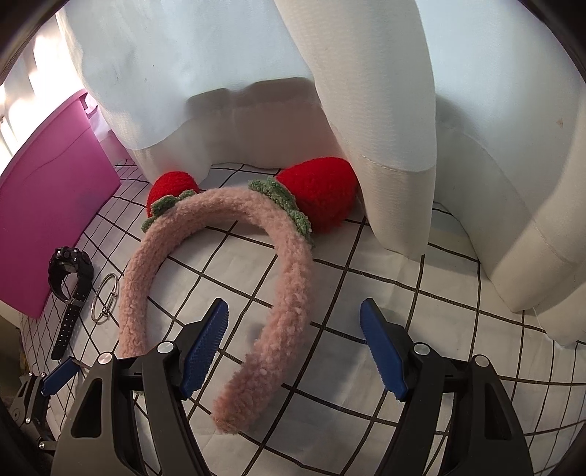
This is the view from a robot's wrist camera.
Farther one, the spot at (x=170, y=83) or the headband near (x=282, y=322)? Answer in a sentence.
Given the spot at (x=170, y=83) and the headband near (x=282, y=322), the farther one from the lens is the spot at (x=170, y=83).
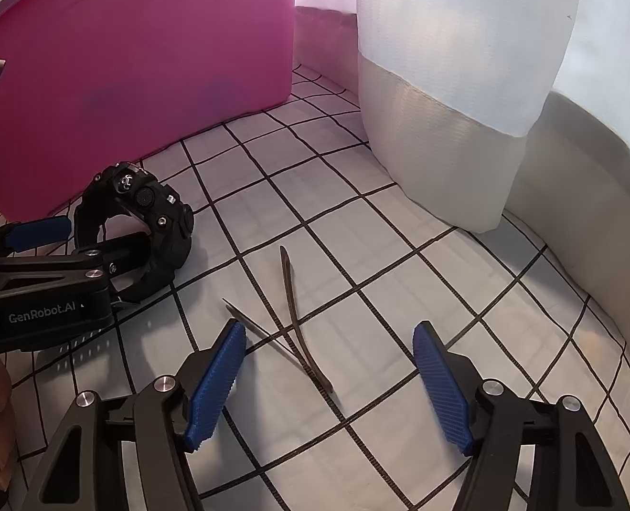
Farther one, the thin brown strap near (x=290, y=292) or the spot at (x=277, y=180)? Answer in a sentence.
Given the thin brown strap near (x=290, y=292) and the spot at (x=277, y=180), the farther one from the lens is the spot at (x=277, y=180).
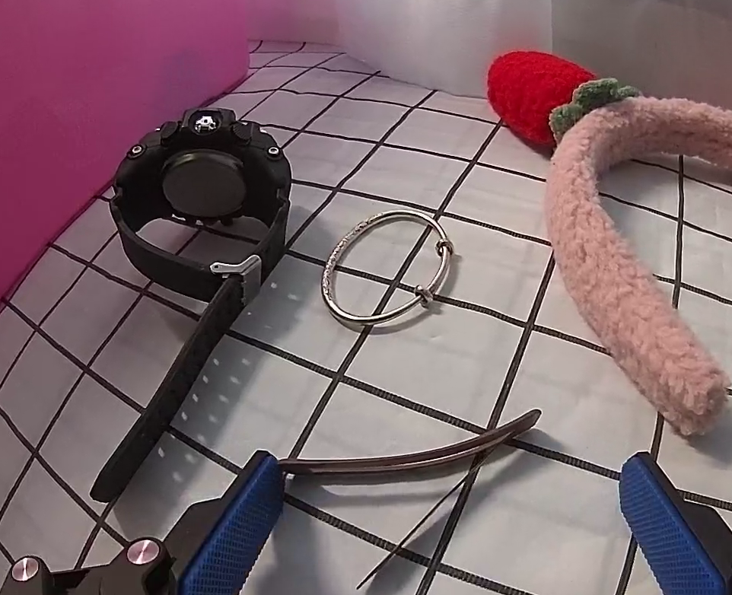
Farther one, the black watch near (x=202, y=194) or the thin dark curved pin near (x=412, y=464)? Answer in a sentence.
Given the black watch near (x=202, y=194) and the thin dark curved pin near (x=412, y=464), the farther one from the lens is the black watch.
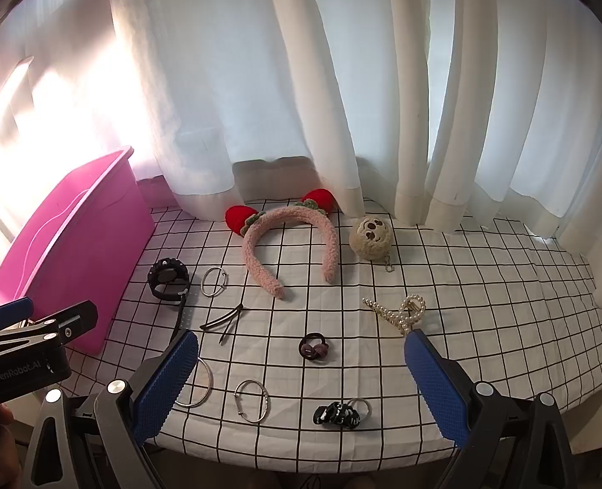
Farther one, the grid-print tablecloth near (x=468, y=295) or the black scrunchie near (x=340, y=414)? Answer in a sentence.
Given the grid-print tablecloth near (x=468, y=295) and the black scrunchie near (x=340, y=414), the farther one from the lens is the grid-print tablecloth.
